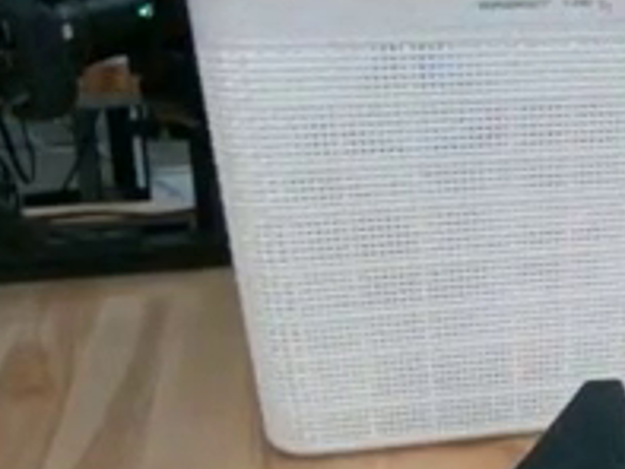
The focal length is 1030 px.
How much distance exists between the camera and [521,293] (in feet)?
1.522

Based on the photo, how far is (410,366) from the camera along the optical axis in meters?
0.476

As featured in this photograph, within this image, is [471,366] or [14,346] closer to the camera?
[471,366]

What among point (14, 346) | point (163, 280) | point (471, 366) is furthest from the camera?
point (163, 280)

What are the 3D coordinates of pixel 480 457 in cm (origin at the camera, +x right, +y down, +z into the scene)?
(7.9, 10.5, 48.0)

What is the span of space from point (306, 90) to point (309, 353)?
0.392 feet

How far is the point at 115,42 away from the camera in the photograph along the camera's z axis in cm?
67.7

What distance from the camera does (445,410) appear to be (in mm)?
486

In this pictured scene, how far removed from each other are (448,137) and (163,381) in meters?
0.240

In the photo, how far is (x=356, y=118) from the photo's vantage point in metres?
0.430

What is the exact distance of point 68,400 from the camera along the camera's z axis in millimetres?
581

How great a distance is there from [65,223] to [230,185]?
392 millimetres

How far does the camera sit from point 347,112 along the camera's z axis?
1.408 ft

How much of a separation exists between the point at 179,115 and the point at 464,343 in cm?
33.7

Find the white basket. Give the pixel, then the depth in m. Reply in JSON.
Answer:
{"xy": [578, 175], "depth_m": 0.442}

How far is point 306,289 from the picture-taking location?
0.460m

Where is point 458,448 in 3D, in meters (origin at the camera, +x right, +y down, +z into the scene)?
(0.069, 0.102, 0.489)
